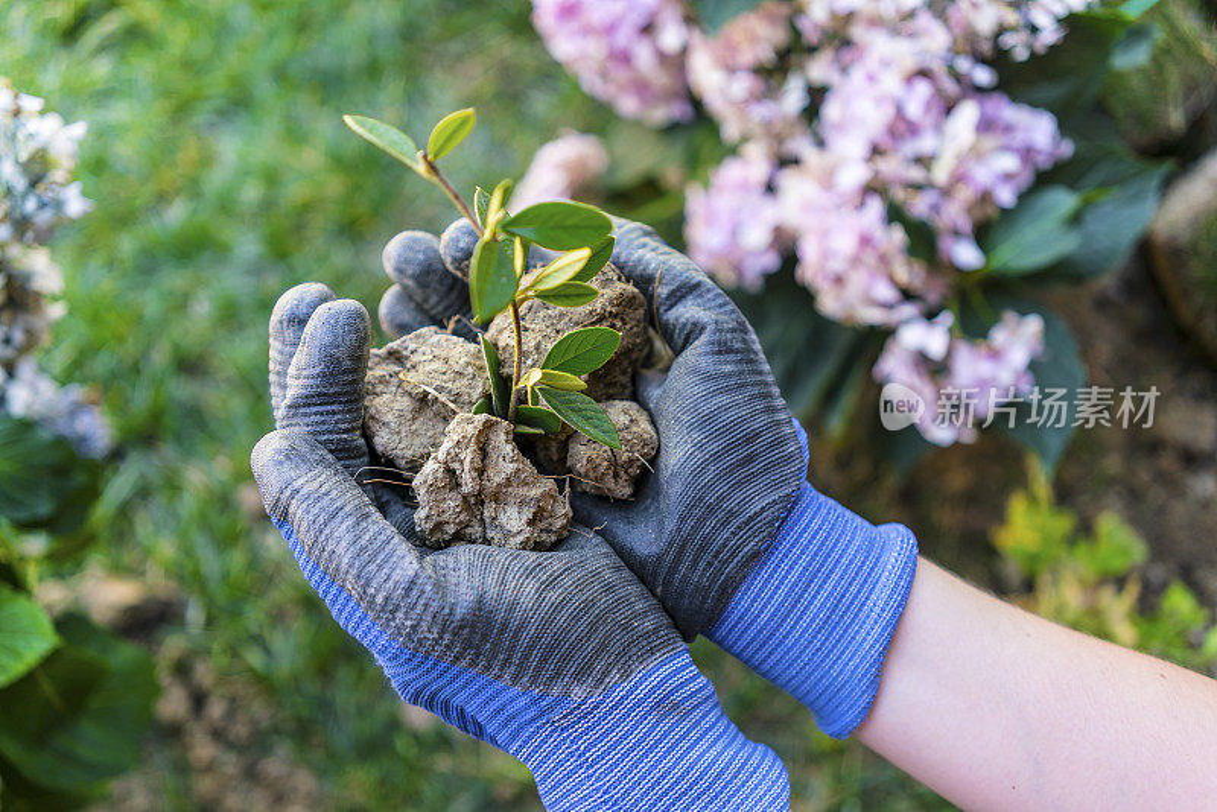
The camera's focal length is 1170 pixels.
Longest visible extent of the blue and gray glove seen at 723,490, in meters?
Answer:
0.23 m
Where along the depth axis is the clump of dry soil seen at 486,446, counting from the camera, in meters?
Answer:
0.40 m
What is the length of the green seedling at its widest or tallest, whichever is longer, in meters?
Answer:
0.11 m
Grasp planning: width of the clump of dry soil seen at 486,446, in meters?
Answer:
0.11 m
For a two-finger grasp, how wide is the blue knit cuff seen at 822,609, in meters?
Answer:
0.07 m
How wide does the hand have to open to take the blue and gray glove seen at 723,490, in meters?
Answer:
0.11 m
